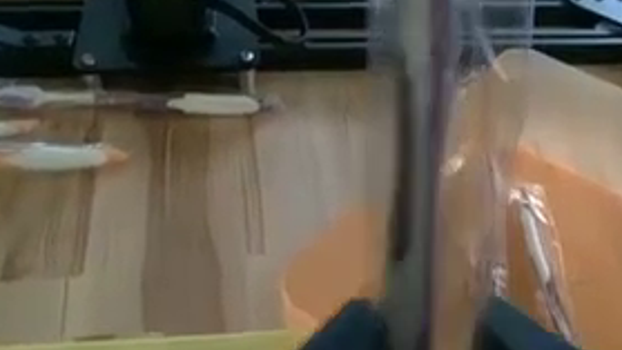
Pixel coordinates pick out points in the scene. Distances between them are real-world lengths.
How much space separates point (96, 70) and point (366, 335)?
446 millimetres

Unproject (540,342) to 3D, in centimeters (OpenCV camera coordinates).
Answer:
(2.8, 2.0, 8.5)

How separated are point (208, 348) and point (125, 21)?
1.007 ft

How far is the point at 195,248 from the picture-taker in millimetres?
416

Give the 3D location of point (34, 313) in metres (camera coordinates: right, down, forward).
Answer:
(-0.143, 0.072, 0.383)

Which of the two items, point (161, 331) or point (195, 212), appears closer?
point (161, 331)

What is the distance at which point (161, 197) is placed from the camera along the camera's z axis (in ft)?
1.455

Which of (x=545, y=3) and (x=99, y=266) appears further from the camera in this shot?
(x=545, y=3)

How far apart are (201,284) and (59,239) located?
0.289ft

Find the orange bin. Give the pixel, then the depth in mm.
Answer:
[618, 246], 425 mm

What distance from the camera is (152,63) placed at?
1.653 feet

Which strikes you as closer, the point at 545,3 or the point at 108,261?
the point at 108,261

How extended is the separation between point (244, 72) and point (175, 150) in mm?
81

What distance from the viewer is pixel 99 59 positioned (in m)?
0.504

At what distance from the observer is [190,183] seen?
1.483 ft

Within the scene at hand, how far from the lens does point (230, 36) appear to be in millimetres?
525

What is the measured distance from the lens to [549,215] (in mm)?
434

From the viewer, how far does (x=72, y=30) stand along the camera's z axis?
1.819ft
